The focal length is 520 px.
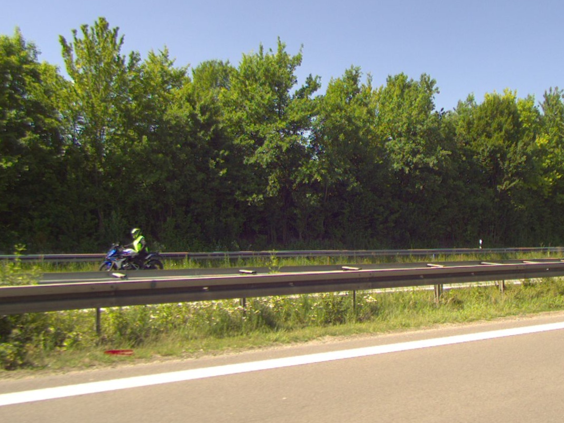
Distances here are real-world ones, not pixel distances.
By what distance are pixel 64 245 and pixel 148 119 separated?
8.38 meters

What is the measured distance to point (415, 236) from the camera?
37.8 m

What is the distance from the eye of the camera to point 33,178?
2661cm

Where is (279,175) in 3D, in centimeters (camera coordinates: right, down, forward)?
(-13, -227, 3448)

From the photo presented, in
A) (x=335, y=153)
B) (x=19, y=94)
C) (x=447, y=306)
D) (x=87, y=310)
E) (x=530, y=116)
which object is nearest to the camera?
(x=87, y=310)

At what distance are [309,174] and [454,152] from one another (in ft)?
44.5

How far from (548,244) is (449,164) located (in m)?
10.8

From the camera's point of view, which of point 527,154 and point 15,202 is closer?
point 15,202

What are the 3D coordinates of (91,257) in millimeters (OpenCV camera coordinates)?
(-8596, 2021, 24185)

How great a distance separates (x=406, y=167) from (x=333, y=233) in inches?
274

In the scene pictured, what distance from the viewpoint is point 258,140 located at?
36199 mm

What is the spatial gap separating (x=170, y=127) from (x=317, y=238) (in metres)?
11.9

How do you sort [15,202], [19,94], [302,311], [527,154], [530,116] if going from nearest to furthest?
[302,311], [19,94], [15,202], [527,154], [530,116]

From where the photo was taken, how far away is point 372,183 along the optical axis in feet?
117

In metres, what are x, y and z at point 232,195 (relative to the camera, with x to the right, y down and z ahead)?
(-2.92, -0.92, 31.58)

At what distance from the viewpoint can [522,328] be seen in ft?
24.1

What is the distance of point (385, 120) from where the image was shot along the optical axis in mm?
36851

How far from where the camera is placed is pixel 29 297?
6.07 m

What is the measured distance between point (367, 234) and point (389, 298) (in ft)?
90.3

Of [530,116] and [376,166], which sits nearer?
[376,166]

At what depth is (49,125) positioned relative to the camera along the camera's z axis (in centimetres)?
3139

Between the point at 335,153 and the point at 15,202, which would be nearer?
the point at 15,202

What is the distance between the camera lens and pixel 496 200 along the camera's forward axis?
4055 cm
